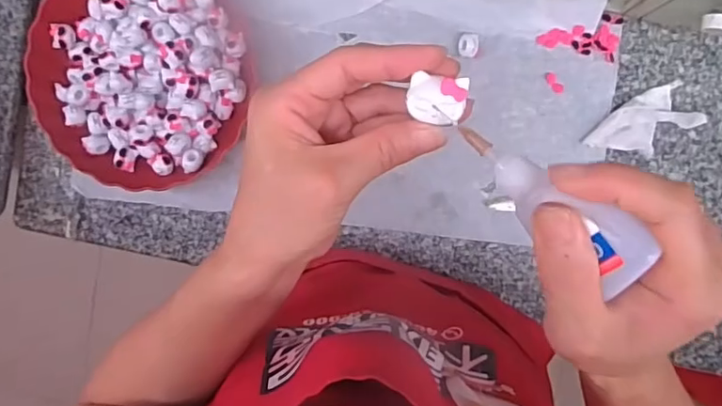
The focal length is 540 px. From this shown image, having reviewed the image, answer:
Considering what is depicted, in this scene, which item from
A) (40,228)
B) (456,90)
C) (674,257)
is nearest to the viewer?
(674,257)

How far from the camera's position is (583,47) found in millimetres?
581

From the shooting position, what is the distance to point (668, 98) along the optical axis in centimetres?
58.1

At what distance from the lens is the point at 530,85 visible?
592mm

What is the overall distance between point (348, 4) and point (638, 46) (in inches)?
12.40

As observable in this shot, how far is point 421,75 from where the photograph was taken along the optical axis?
23.7cm

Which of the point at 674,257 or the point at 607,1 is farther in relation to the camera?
the point at 607,1

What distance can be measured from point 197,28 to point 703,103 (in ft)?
1.805

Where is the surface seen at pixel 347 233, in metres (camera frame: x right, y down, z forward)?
(-0.016, 0.035, 0.628)

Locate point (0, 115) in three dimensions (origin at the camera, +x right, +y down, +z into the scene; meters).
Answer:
(-0.422, -0.103, 0.635)

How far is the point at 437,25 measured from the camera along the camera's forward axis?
23.31 inches

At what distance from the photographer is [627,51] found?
58.3 cm

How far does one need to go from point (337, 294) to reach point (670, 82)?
0.432 meters

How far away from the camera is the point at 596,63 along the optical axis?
0.583m

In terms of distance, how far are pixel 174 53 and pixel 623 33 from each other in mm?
476

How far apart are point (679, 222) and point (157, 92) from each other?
1.755ft

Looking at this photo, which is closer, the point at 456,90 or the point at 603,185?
the point at 603,185

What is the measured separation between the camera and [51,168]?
0.644 meters

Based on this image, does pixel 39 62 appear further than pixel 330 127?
Yes

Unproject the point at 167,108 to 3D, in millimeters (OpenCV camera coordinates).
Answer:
(-210, -103, 589)

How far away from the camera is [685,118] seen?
1.882 feet

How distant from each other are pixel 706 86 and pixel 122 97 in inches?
24.73

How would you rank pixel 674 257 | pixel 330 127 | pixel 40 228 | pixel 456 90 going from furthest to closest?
1. pixel 40 228
2. pixel 330 127
3. pixel 456 90
4. pixel 674 257
